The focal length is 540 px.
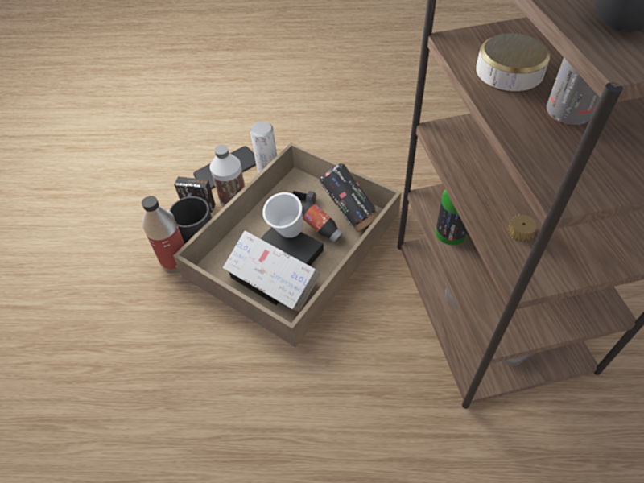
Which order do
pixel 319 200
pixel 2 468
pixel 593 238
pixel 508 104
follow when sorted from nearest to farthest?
pixel 508 104, pixel 593 238, pixel 2 468, pixel 319 200

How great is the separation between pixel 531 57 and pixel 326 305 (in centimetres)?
59.9

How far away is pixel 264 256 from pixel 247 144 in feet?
1.392

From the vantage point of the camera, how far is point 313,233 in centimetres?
119.6

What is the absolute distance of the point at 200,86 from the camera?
61.01 inches

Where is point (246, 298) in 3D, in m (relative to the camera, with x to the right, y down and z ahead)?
(-0.142, 0.107, 1.013)

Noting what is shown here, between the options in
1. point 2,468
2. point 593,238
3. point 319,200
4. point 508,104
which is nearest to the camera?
point 508,104

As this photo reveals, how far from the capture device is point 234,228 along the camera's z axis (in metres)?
1.214

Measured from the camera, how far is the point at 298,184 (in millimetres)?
1290

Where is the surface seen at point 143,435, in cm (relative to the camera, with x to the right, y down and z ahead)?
(-31.2, 33.9, 93.7)

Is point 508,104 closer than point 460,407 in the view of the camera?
Yes

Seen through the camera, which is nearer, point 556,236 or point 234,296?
point 556,236

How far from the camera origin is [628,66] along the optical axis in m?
0.434

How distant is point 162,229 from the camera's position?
1.039 m

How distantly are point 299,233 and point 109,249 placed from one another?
1.408 feet

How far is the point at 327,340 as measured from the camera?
103.6cm

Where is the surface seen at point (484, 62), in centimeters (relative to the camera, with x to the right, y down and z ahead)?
(20.4, -22.5, 67.2)

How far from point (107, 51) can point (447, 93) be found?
1056 millimetres

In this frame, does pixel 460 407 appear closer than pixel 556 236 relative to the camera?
No

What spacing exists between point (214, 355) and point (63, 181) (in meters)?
0.647

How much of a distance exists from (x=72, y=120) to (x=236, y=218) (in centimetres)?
63.3

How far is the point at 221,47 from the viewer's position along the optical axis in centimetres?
167.0

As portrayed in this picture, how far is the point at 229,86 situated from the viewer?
1544 mm
